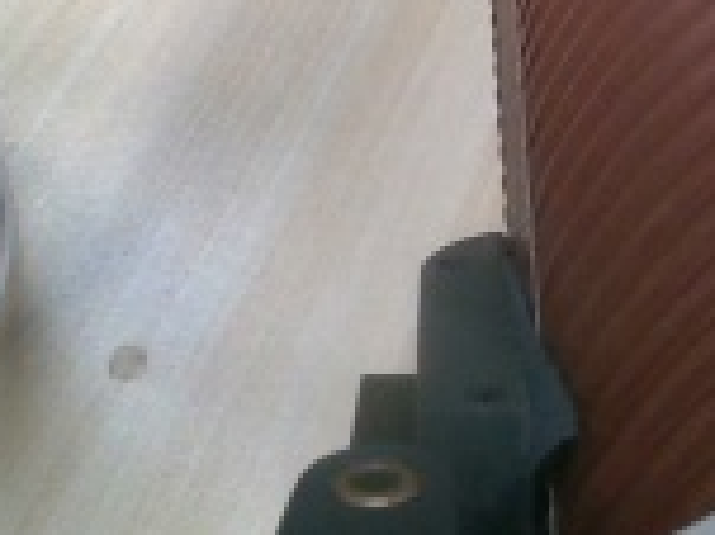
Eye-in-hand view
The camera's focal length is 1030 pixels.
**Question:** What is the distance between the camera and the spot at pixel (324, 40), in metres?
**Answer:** roughly 0.215 m

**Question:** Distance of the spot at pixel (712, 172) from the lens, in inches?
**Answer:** roughly 3.0 in

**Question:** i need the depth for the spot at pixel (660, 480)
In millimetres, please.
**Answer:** roughly 73 mm

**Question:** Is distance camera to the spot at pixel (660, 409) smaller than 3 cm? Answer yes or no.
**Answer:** no

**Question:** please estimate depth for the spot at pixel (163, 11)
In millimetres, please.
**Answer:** roughly 212 mm

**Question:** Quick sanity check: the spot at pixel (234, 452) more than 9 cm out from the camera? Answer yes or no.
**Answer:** yes

